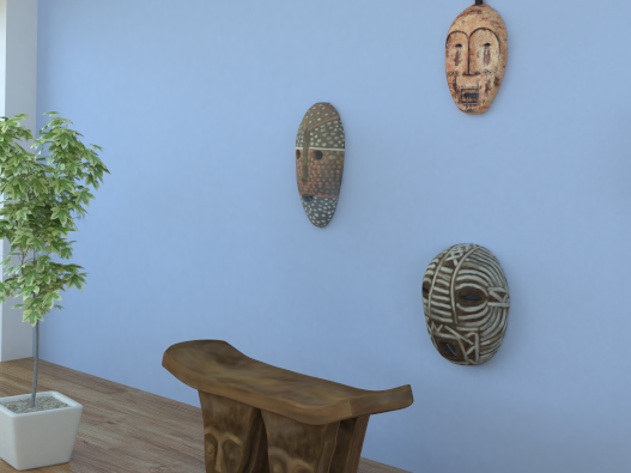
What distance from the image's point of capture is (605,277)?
3.68 meters

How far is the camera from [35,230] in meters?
4.16

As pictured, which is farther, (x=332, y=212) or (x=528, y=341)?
(x=332, y=212)

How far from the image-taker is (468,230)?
4.06 metres

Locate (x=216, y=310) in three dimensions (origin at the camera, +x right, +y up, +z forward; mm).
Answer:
(-473, -350, 5083)

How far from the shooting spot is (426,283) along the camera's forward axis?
402cm

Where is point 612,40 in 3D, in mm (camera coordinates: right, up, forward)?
(1016, 672, 3601)

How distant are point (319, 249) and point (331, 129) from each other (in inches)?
20.9

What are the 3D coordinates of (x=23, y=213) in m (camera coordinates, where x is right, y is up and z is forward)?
(-1.11, 0.09, 4.04)

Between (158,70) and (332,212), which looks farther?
(158,70)

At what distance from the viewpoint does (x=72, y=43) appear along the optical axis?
5.78m

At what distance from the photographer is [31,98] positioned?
6.04 meters

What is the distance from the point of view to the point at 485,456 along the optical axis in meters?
4.08

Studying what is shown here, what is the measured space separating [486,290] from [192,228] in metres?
1.78

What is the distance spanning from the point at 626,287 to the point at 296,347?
1.62 metres

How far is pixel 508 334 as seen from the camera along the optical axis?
3.97 m

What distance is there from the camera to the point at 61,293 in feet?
19.6

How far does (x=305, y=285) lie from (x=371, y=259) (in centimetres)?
40

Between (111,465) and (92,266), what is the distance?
1.67m

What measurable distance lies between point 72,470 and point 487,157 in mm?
2028

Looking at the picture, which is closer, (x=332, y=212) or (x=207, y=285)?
(x=332, y=212)

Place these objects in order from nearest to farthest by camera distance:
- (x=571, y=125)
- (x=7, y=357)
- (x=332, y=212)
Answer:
(x=571, y=125) < (x=332, y=212) < (x=7, y=357)

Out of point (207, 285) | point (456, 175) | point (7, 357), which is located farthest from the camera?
point (7, 357)
